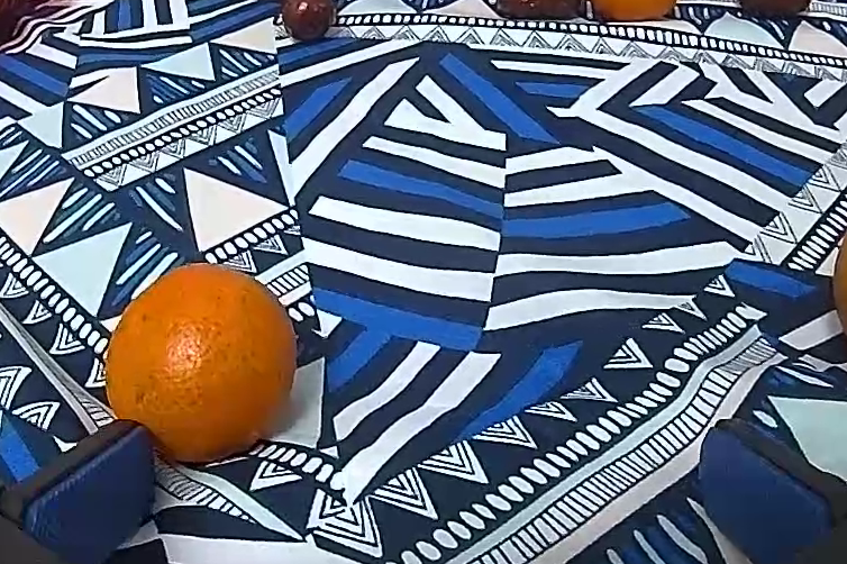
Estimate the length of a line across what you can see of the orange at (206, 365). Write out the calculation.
True size ≈ 3.7 cm
Opposite edges: (133, 302), (276, 425)
Size in the image = √((276 - 133)² + (425 - 302)²) = 189 px
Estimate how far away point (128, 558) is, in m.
0.13
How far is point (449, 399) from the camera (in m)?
0.17
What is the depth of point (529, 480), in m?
0.15
